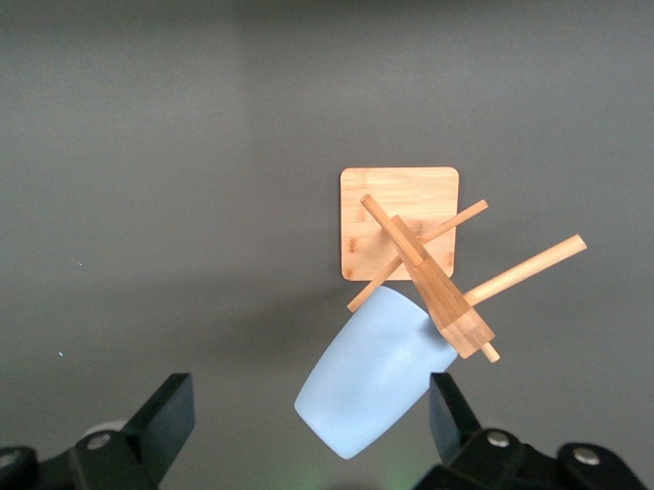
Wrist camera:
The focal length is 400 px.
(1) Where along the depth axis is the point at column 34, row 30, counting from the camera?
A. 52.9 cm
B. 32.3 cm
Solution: A
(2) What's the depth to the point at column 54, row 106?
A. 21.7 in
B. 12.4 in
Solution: A
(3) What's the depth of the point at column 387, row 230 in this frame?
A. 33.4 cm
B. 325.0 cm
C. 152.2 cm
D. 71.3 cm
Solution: A
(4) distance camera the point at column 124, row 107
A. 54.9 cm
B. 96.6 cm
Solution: A
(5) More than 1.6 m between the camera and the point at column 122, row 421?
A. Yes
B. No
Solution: B
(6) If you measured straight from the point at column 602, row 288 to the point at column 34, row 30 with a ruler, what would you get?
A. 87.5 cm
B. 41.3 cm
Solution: A
